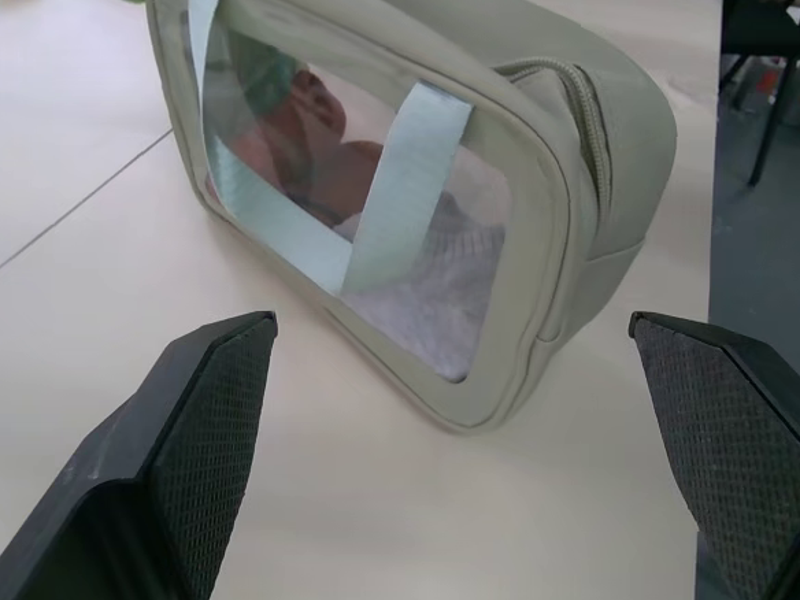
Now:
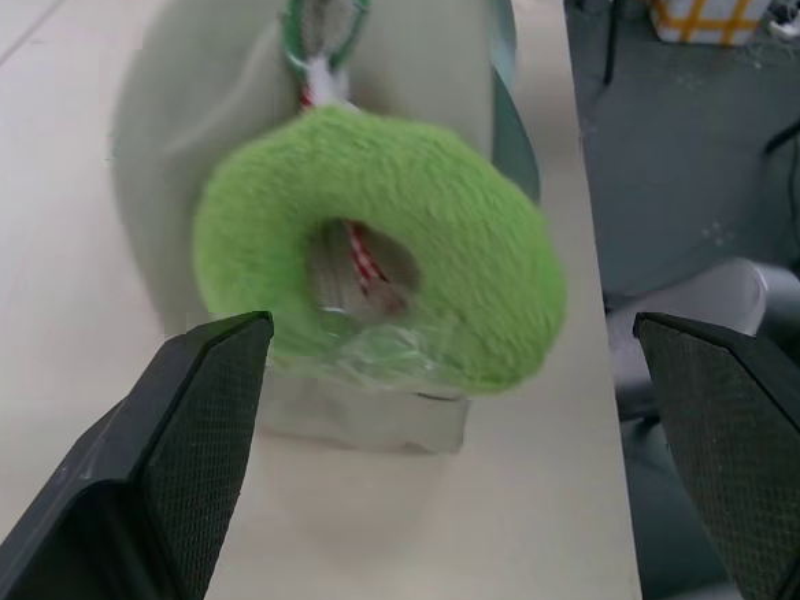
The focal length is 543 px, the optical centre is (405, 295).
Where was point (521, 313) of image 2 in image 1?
moved
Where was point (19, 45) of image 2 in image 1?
hidden
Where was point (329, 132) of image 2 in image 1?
moved
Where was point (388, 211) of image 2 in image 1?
moved
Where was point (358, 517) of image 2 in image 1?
[446, 518]
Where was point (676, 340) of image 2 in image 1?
on the gripper
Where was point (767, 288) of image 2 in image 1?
out of view
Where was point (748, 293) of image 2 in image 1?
out of view
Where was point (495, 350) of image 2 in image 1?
moved
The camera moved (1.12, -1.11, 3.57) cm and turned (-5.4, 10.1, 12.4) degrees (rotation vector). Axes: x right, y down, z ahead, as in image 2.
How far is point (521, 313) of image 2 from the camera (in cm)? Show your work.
Match in image 1: it moved, so can't triangulate
Depth by eye ≈ 10.2 cm
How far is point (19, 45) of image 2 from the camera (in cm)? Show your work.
Match in image 1: hidden, so can't triangulate
Depth by eye ≈ 37.8 cm
